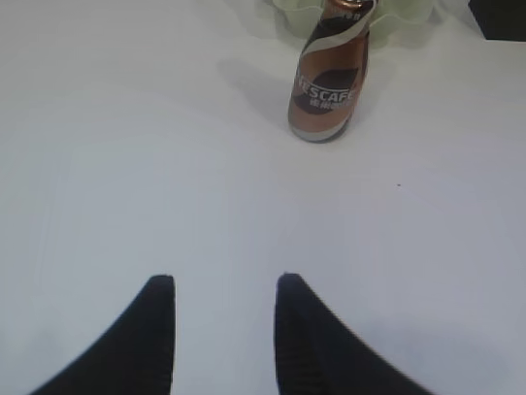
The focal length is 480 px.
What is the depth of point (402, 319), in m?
0.345
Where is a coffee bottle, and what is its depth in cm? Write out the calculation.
Position in the image: (330, 75)
Opposite edges: (306, 44), (367, 58)
Size in the image = √((367 - 306)² + (58 - 44)²) = 63 px
Physical size ≈ 4.9 cm
Distance from the camera = focal length · physical size / size in the image = 480 · 4.9 / 63 = 37.3 cm
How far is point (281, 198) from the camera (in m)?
0.406
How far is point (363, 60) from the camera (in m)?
0.380
